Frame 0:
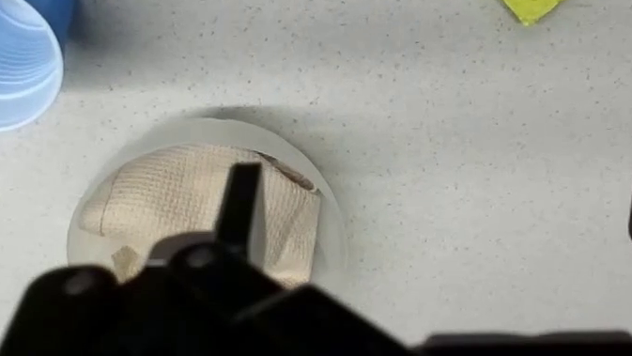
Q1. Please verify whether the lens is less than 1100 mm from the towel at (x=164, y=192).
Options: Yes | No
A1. Yes

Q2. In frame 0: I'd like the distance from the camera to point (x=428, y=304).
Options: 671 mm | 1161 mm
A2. 671 mm

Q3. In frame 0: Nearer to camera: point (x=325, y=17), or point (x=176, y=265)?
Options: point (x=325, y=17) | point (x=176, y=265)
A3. point (x=176, y=265)

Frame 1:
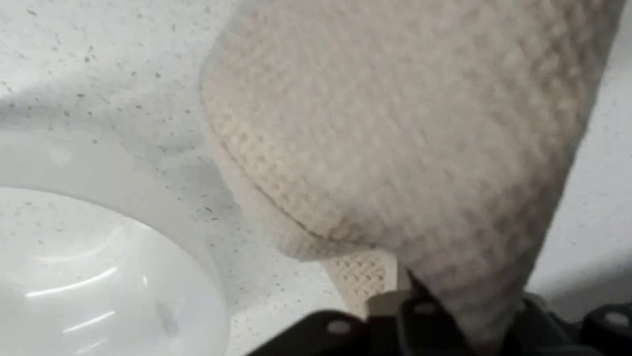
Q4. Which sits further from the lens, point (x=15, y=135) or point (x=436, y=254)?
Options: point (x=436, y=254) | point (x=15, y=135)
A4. point (x=15, y=135)

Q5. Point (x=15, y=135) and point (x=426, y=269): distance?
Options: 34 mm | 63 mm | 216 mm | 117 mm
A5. 216 mm

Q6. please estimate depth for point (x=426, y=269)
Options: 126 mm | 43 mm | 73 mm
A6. 126 mm

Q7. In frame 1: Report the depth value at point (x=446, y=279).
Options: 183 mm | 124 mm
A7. 124 mm

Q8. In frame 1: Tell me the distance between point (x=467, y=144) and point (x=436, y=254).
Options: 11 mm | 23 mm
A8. 23 mm

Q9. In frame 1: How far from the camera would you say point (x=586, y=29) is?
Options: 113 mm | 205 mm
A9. 113 mm

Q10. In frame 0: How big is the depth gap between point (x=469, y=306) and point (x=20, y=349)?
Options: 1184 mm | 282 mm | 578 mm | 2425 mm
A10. 578 mm

